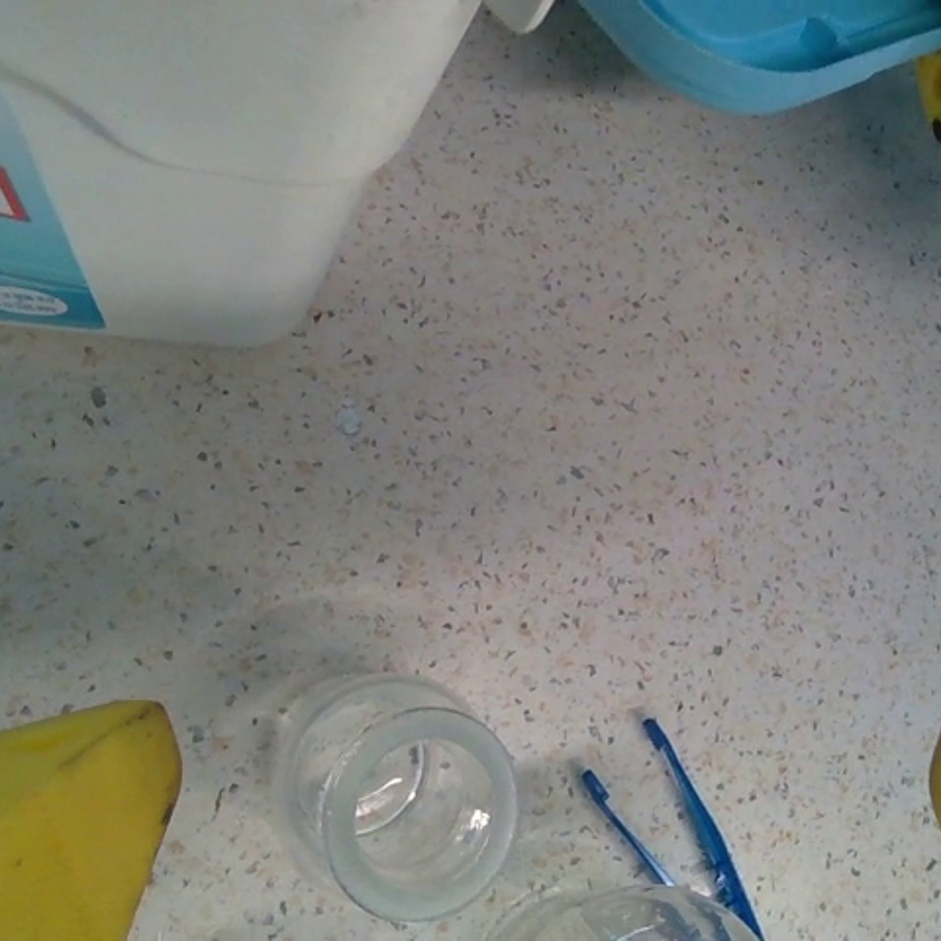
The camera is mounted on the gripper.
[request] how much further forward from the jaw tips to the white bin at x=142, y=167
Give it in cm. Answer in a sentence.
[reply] The along-axis distance from the fingertips to the white bin at x=142, y=167 works out to 5.4 cm.
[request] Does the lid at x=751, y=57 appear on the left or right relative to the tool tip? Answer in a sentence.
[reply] For alignment with the lid at x=751, y=57, the direction of travel is right.
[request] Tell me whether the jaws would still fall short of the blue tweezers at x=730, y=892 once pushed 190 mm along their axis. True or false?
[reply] False
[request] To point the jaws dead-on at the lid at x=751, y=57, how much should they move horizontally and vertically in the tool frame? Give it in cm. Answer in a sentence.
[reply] Aligning the claw with the lid at x=751, y=57 in the tool frame takes 5.4 cm right and 7.9 cm up.
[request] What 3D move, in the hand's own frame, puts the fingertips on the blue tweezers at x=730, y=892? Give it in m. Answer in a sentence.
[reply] In the end effector's frame, the offset from the fingertips to the blue tweezers at x=730, y=892 is 0.054 m right, 0.143 m down and 0.078 m forward.
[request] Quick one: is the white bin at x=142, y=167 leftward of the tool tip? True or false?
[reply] True
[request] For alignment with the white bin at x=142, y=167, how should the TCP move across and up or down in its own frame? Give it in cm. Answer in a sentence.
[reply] The in-plane displacement from the gripper axis to the white bin at x=142, y=167 amounts to 6.2 cm left and 6.2 cm up.
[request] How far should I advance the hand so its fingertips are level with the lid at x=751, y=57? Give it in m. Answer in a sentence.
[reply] The gripper's remaining advance to be level with the lid at x=751, y=57 is 0.171 m.
